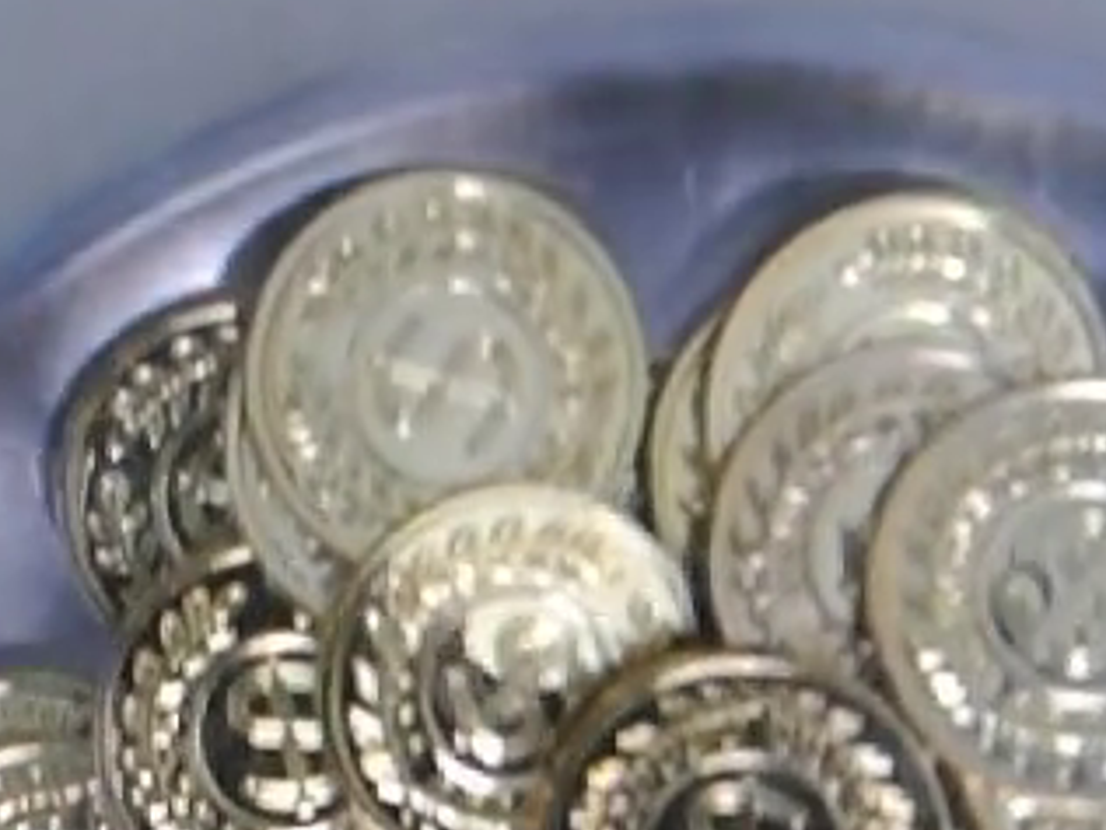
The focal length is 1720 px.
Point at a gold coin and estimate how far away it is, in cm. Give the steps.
Location: (519, 590)
Edge pixels: (373, 823), (593, 498)
Apparent size = √((593 - 373)² + (823 - 498)²) = 392 px
Actual size ≈ 3.4 cm
Depth = focal length · actual size / apparent size = 1720 · 3.4 / 392 = 14.9 cm
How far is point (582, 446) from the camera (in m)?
0.149
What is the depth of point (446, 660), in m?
0.148
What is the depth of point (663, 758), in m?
0.148
